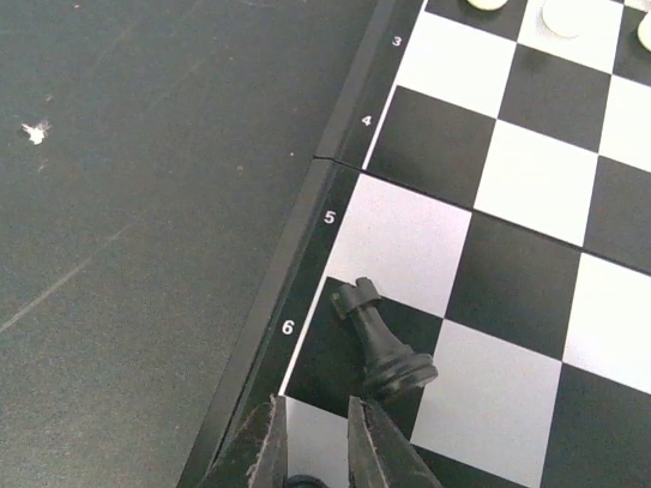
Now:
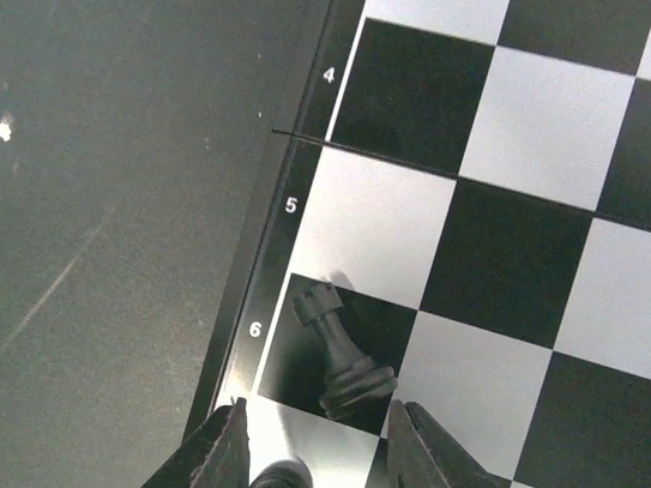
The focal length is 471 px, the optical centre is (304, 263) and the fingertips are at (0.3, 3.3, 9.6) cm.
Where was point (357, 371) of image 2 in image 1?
[399, 354]
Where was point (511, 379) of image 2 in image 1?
[528, 387]
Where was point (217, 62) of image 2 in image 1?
[257, 109]
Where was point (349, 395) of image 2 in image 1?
[390, 377]
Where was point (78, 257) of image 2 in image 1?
[91, 258]
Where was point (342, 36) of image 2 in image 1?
[378, 94]
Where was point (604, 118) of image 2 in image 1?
[580, 179]
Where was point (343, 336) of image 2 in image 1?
[382, 325]
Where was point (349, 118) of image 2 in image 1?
[382, 154]
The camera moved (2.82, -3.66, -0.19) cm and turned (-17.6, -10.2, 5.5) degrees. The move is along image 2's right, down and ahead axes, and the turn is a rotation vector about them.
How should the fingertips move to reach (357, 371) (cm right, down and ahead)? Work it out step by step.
Same point in image 1: (399, 354)
Lens distortion: small
Corrected for the turn = (399, 354) rotated by (17.6, 10.2, -5.5) degrees = (491, 195)
Parallax in y = 195 - 371 = -176 px
Pixels from centre = 195 - 263 = -68 px
Depth = (focal length × move down - pixels from centre × move ahead) / parallax = (471 × (-3.66) - (-68) × (-0.19)) / (-176) = (-1723.86 - 12.92) / (-176) = -1736.78 / (-176) = 9.9 cm
Right of the camera = (x - centre x) × depth / focal length = (357 - 304) × 9.9 / 471 = 1.1 cm
Down from the camera = (y - centre y) × depth / focal length = (371 - 263) × 9.9 / 471 = 2.3 cm
Offset = (right, down, depth) - fingertips = (1.1, 2.3, 9.9) - (0.3, 3.3, 9.6) = (0.8, -1.0, 0.3) cm
Would the fingertips close on that exact spot? maybe
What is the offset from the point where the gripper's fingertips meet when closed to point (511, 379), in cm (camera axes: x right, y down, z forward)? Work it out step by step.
Same point in image 1: (528, 387)
Lens distortion: small
Corrected for the turn = (528, 387) rotated by (17.6, 10.2, -5.5) degrees = (639, 217)
Parallax in y = 217 - 379 = -162 px
Pixels from centre = 217 - 263 = -46 px
Depth = (focal length × move down - pixels from centre × move ahead) / parallax = (471 × (-3.66) - (-46) × (-0.19)) / (-162) = (-1723.86 - 8.74) / (-162) = -1732.6 / (-162) = 10.7 cm
Right of the camera = (x - centre x) × depth / focal length = (511 - 304) × 10.7 / 471 = 4.7 cm
Down from the camera = (y - centre y) × depth / focal length = (379 - 263) × 10.7 / 471 = 2.6 cm
Offset = (right, down, depth) - fingertips = (4.7, 2.6, 10.7) - (0.3, 3.3, 9.6) = (4.4, -0.7, 1.1) cm
Would the fingertips close on that exact spot? maybe
